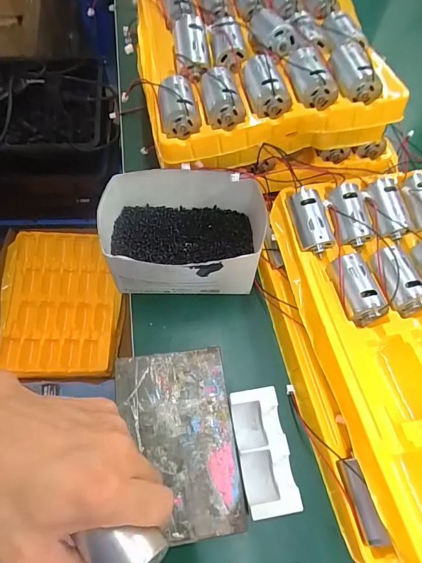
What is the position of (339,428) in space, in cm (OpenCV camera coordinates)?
(10.9, 12.5, 30.9)

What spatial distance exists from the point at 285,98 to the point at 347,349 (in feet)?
0.746

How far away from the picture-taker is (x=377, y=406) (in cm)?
28.3

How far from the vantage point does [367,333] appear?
1.022 feet

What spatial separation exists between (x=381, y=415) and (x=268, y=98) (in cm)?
28.0

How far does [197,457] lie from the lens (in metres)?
0.304

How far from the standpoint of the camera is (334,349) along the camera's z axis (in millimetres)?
312

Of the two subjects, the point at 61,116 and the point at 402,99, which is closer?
the point at 402,99

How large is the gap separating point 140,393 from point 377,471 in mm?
198

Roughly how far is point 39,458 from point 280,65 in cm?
39.3

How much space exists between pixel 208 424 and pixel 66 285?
675 millimetres

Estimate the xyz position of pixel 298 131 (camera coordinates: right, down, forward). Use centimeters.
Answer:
(8.4, -14.5, 35.0)

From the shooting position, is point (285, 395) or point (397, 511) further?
point (285, 395)

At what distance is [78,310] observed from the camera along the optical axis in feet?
2.828

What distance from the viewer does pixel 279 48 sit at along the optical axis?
36.2 centimetres

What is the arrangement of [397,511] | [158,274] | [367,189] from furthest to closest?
1. [367,189]
2. [158,274]
3. [397,511]

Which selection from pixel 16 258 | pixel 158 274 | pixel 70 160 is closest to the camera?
pixel 158 274

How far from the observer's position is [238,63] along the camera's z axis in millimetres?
366

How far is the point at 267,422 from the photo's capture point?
30.2 centimetres

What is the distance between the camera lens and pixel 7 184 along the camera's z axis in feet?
2.724

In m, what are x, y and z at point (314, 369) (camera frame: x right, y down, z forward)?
(0.095, 0.080, 0.334)

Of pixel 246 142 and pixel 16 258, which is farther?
pixel 16 258

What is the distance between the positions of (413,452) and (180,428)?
0.590 ft
